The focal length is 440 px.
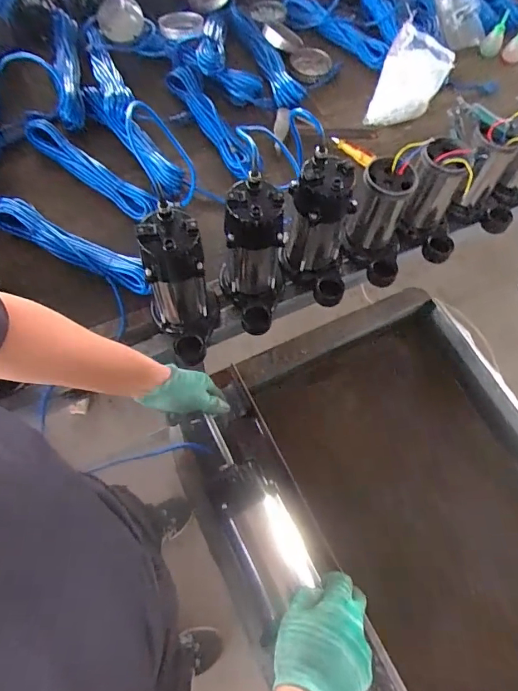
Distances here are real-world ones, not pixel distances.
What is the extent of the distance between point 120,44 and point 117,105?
0.298 metres

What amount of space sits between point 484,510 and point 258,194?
0.879 m

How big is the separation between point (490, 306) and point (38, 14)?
1.870 m

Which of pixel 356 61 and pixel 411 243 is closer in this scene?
pixel 411 243

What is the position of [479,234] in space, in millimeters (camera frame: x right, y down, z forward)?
(820, -411, 1649)

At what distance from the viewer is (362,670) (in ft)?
1.525

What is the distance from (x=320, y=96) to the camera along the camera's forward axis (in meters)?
1.127

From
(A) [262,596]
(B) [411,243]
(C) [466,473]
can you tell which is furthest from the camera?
(C) [466,473]

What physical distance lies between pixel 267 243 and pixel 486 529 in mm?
829

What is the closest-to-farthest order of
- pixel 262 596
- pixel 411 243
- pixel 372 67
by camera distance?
pixel 262 596 < pixel 411 243 < pixel 372 67

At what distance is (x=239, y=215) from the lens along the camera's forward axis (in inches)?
26.30

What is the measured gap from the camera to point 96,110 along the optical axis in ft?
3.310

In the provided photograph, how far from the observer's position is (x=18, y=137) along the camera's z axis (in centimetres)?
100.3

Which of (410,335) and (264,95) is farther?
(264,95)

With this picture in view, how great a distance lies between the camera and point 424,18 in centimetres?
126.1

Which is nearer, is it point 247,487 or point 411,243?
point 247,487

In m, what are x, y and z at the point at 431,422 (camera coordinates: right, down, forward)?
(0.408, 0.183, 1.050)

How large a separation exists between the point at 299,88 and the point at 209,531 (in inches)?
41.67

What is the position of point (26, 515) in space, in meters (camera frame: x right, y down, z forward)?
(-0.165, 0.121, 0.315)

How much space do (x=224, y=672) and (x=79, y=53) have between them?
162.6cm

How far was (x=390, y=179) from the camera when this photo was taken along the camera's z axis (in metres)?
0.804

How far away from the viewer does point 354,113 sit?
44.38 inches

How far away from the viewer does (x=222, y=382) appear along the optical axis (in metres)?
0.797
